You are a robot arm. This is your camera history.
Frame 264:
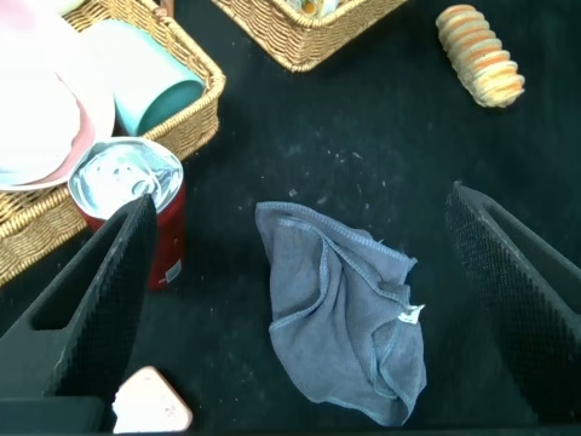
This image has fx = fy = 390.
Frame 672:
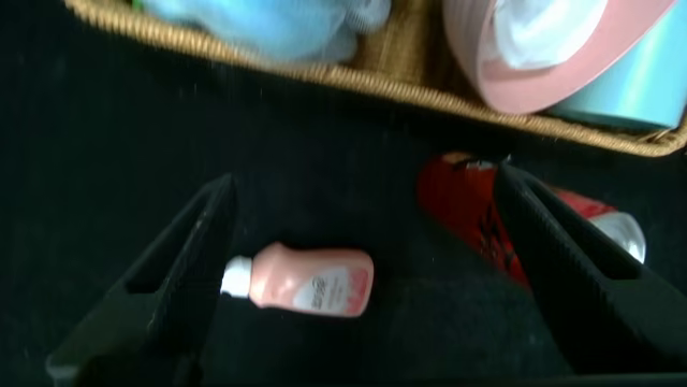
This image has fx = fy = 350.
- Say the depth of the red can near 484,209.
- around 203 mm
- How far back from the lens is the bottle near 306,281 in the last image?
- around 262 mm
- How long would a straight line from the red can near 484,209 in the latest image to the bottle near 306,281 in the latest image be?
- around 137 mm
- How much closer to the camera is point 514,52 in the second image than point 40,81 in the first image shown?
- 88 mm
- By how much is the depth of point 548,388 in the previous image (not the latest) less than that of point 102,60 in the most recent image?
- 142 mm
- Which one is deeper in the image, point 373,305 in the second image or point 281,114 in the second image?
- point 373,305 in the second image
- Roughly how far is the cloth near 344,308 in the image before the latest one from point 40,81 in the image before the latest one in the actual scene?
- around 296 mm
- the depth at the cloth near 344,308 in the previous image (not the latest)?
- around 321 mm
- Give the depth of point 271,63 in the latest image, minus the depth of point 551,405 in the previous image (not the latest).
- 96 mm
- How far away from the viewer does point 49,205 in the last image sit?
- around 241 mm
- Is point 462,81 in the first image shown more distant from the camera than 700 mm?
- nope
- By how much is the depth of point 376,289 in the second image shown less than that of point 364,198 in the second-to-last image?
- 88 mm
